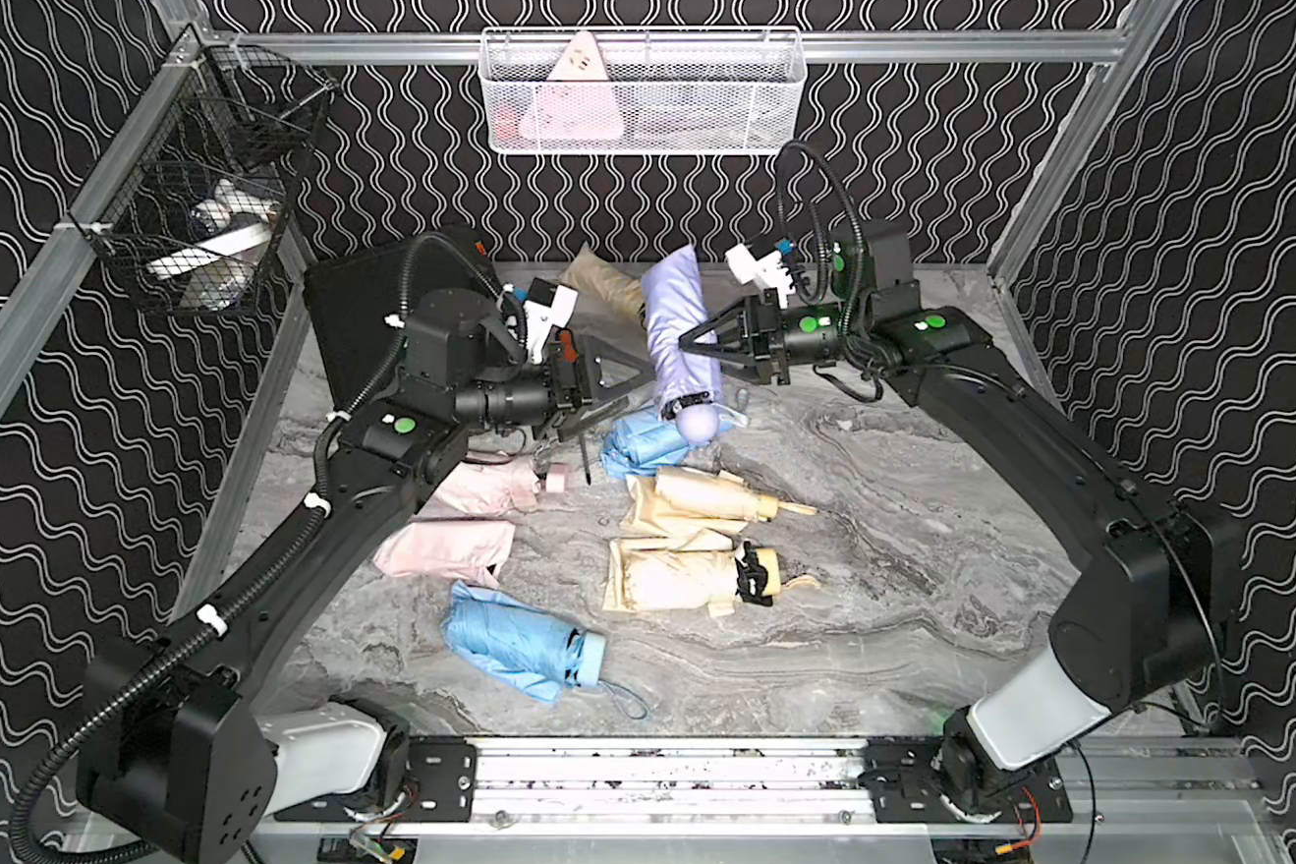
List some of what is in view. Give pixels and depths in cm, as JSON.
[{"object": "beige umbrella with wooden handle", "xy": [648, 574], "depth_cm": 85.8}, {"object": "pink umbrella sleeve", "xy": [465, 550], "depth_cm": 87.4}, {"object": "cream sleeved umbrella front", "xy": [680, 500], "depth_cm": 91.9}, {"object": "black wire basket", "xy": [190, 214], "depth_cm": 85.7}, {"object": "pink triangle card", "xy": [576, 102], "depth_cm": 88.3}, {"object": "white roll in basket", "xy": [230, 223], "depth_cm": 87.4}]
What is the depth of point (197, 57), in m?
0.91
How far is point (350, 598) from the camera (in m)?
0.89
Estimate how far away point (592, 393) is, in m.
0.63
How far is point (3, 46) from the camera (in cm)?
65.5
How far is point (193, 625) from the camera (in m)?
0.43
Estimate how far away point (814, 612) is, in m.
0.87
